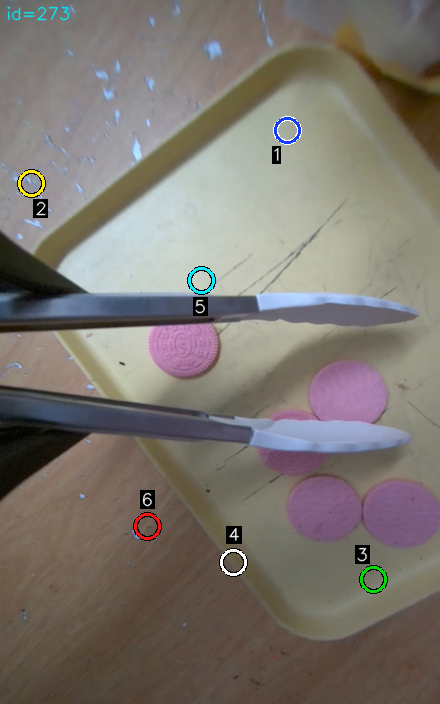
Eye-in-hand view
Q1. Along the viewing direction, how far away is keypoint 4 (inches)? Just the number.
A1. 6.4

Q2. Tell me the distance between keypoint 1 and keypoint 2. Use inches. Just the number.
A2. 6.1

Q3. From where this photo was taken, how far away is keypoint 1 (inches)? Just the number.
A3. 5.8

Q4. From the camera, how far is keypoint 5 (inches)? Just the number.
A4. 6.1

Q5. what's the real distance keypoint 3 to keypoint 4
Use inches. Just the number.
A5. 3.4

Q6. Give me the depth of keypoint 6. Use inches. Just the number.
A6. 6.8

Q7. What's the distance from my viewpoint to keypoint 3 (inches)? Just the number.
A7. 6.3

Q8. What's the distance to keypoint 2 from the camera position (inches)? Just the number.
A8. 6.4

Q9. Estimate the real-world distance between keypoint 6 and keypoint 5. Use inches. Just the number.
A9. 6.8

